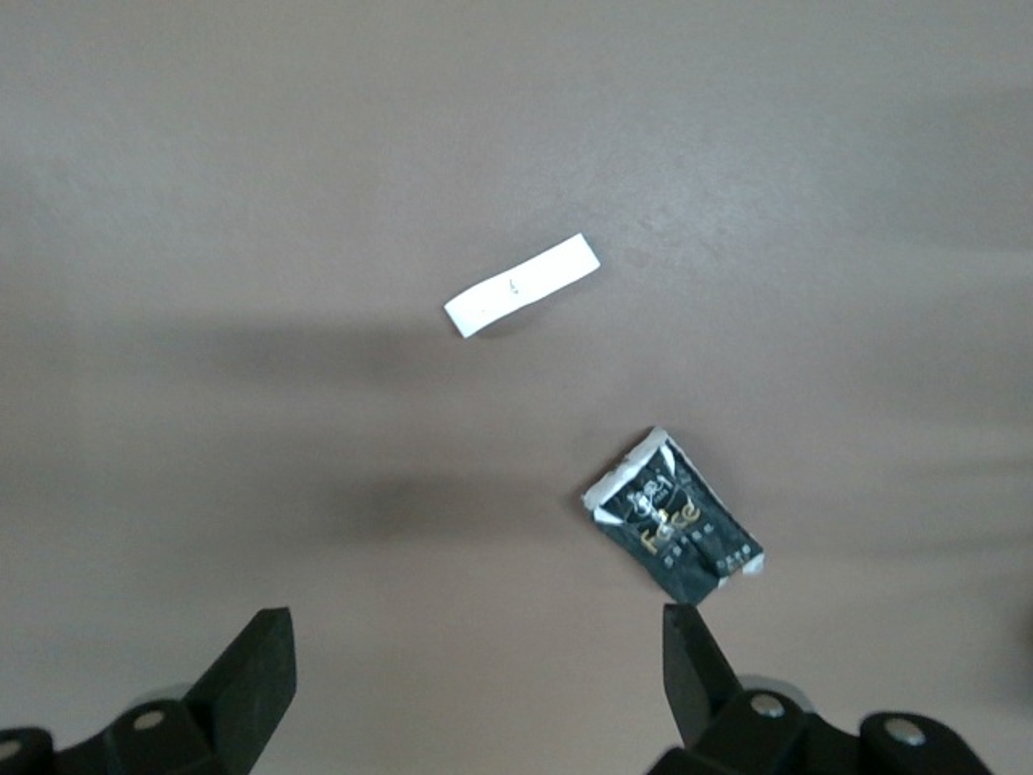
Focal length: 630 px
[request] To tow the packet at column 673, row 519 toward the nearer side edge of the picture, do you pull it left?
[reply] no
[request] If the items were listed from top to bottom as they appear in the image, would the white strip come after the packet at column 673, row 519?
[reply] no
